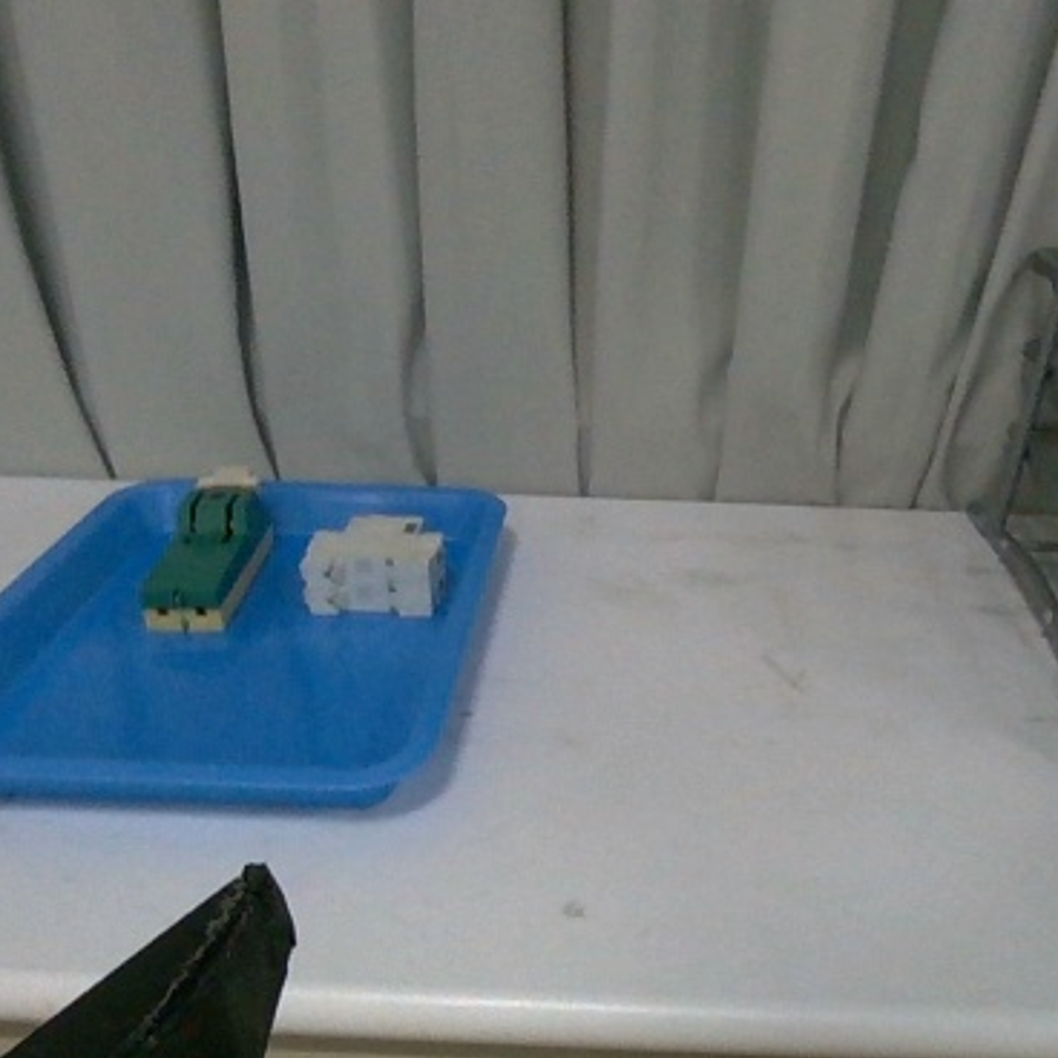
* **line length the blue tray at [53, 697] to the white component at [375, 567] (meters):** 0.181
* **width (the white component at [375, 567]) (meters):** 0.080
